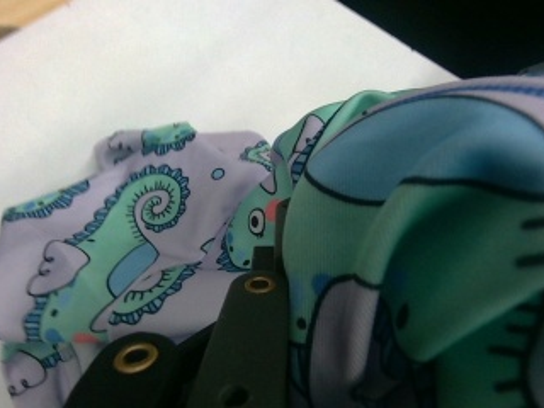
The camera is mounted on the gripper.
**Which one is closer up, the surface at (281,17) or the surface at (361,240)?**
the surface at (361,240)

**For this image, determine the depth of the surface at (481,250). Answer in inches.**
2.1 inches

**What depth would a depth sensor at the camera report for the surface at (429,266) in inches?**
2.4 inches

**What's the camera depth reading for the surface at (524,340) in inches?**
2.0 inches

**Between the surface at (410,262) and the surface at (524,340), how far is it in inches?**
0.8 inches

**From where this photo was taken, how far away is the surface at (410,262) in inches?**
2.5 inches

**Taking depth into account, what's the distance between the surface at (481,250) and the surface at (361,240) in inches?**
0.9 inches

